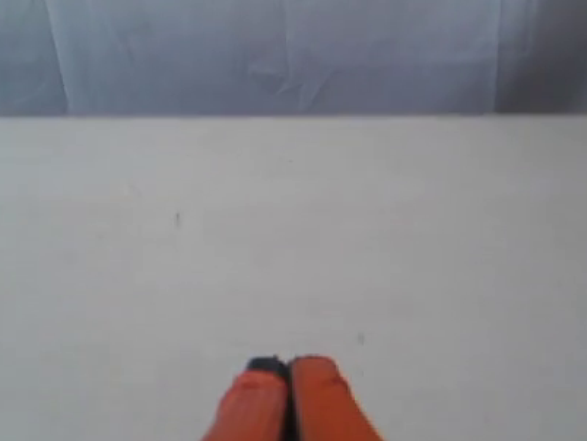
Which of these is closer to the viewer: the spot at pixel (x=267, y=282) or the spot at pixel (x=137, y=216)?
spot at pixel (x=267, y=282)
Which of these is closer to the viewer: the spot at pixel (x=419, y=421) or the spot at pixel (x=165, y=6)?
spot at pixel (x=419, y=421)
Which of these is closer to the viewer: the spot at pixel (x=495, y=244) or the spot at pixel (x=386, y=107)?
spot at pixel (x=495, y=244)
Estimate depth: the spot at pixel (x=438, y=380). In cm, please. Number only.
39.5
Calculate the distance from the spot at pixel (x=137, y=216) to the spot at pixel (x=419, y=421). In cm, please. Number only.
27.1
